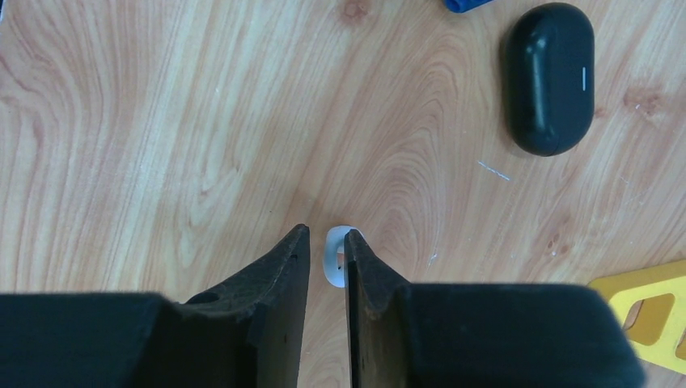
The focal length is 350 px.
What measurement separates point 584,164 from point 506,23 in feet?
0.298

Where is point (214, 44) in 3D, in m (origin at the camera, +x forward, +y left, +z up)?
(0.136, 0.049, 0.058)

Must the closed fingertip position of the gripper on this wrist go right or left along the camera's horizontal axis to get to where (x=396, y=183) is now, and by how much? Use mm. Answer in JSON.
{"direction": "right", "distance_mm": 34}

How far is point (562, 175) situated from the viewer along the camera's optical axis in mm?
189

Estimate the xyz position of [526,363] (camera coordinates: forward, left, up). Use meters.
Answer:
(0.030, -0.016, -0.015)

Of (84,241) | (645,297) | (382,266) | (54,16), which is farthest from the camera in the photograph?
(645,297)

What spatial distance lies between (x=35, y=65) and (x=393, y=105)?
0.139 metres

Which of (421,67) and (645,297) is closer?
(421,67)

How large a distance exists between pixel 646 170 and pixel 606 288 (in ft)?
0.242

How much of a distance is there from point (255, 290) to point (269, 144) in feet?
0.270

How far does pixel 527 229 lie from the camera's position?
0.192 meters

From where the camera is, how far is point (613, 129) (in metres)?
0.189

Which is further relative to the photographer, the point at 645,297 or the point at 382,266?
the point at 645,297

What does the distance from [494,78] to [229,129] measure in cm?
12.5

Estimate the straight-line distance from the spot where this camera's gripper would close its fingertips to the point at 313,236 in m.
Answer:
0.017

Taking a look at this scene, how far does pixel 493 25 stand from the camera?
159 millimetres

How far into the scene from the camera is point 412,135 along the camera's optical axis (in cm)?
16.4

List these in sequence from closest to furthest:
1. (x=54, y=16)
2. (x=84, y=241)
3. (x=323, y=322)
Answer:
1. (x=54, y=16)
2. (x=84, y=241)
3. (x=323, y=322)

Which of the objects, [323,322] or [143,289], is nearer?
[143,289]

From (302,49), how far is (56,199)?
0.116 metres

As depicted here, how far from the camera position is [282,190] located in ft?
0.512

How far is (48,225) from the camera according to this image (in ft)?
0.453

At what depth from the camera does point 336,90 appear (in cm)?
15.1

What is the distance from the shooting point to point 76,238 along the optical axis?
14.2cm

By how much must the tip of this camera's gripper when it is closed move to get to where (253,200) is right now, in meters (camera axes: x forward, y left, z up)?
(0.005, 0.032, 0.014)

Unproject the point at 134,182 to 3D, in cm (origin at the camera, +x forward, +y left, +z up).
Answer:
(14.1, 8.4, 0.4)

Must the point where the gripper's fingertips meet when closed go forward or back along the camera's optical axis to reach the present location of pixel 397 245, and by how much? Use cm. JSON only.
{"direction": "forward", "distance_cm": 2.7}
